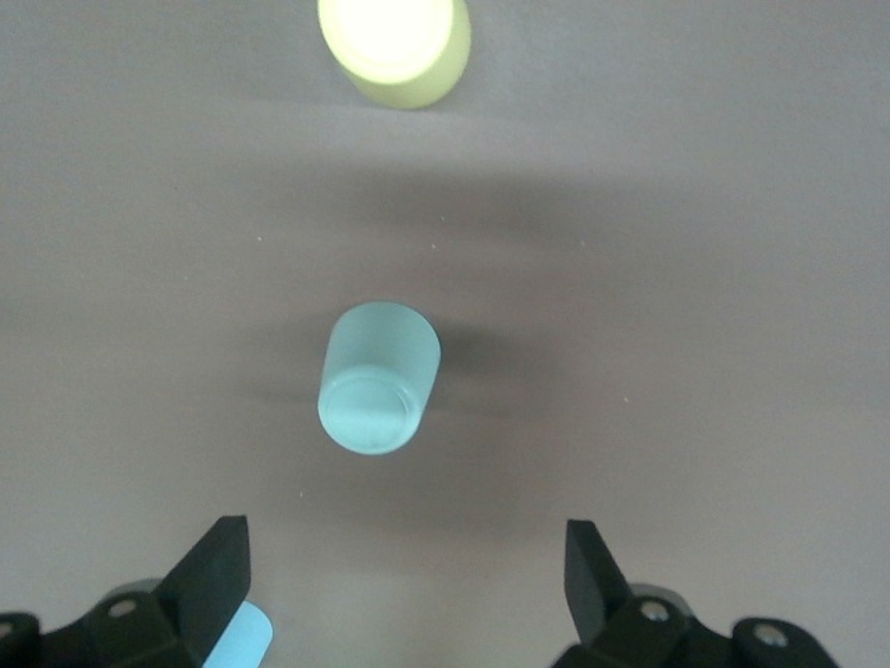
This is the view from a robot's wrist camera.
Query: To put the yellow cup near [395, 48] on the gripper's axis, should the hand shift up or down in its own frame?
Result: Up.
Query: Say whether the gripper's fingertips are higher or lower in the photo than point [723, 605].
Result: Higher.
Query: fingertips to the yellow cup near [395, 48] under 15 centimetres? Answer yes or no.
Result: No.
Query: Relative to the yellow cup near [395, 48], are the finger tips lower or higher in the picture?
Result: Lower.
